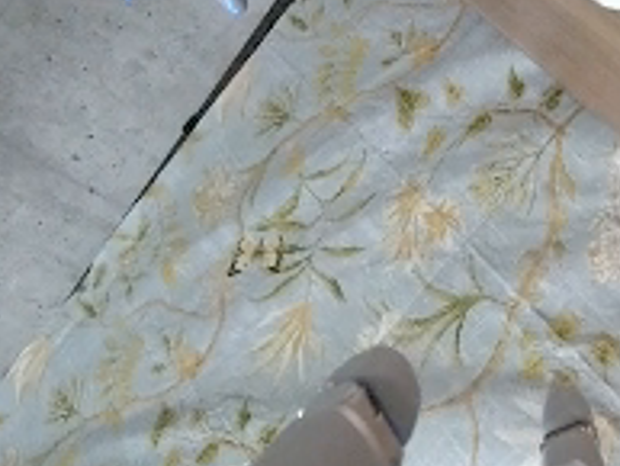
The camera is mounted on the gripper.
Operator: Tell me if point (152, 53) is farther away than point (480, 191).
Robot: yes
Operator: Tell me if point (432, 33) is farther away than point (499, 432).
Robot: yes
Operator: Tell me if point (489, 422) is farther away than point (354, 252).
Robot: no
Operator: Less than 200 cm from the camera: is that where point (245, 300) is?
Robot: yes
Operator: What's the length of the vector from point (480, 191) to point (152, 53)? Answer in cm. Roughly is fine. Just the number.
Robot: 55
